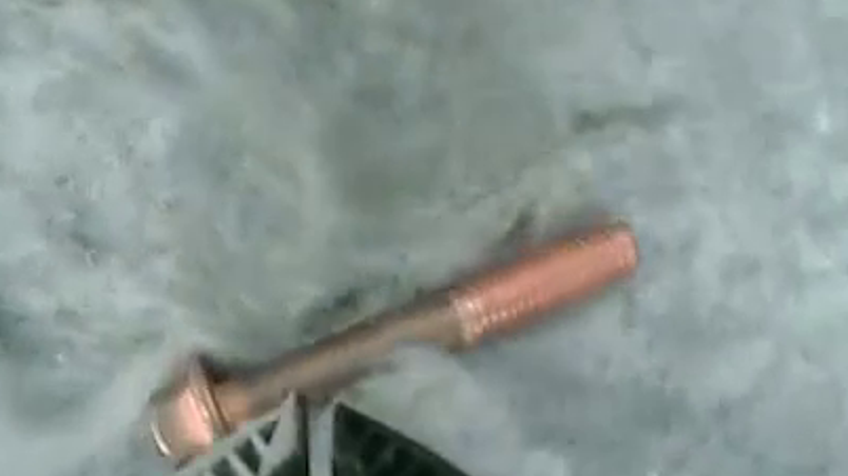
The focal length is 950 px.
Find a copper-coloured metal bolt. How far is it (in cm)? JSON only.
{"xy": [393, 331], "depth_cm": 14.3}
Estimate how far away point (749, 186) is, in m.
0.147
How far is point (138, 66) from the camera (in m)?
0.143
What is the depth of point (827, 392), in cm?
15.0
